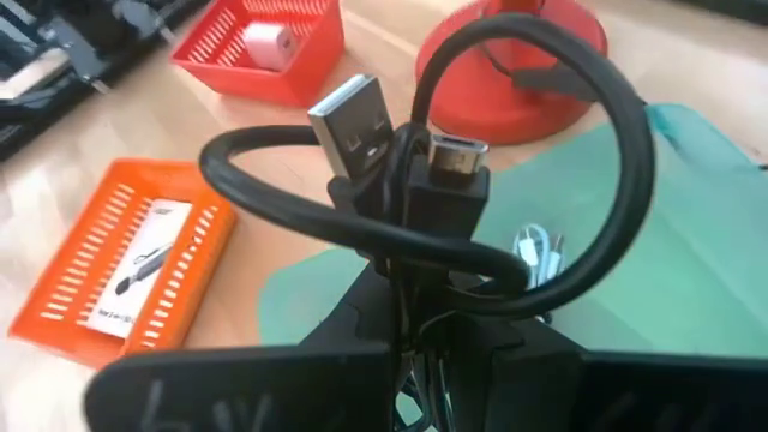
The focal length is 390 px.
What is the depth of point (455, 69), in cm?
31.3
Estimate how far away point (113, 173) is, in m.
0.33
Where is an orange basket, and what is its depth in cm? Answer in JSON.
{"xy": [139, 180], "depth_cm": 34.0}
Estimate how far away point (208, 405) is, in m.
0.04
